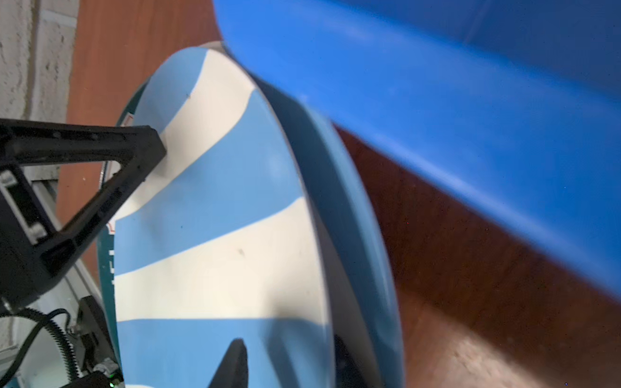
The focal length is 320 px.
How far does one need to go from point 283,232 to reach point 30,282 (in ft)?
0.280

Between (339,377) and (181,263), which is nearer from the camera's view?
(339,377)

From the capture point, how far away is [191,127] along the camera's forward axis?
13.5cm

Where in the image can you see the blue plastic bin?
(537,95)

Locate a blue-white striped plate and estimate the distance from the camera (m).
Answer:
[217,242], 0.125 m

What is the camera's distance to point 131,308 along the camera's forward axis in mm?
193

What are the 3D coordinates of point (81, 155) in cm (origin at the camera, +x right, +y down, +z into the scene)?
(-9.9, -1.6, 12.9)

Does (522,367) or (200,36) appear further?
(200,36)

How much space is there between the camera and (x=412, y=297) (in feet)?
0.438

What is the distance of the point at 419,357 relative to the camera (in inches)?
5.27

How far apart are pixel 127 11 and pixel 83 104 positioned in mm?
117

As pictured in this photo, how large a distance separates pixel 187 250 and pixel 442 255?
0.108 metres

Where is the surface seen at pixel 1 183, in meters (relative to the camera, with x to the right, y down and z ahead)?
(-0.108, -0.003, 0.102)

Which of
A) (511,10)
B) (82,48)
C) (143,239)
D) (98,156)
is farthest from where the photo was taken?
(82,48)

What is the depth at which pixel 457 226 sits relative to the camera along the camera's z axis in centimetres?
12.2

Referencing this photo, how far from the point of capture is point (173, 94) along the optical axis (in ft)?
0.475

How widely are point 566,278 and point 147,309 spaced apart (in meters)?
0.190

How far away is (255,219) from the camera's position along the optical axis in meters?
0.102

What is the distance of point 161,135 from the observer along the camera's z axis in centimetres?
15.9
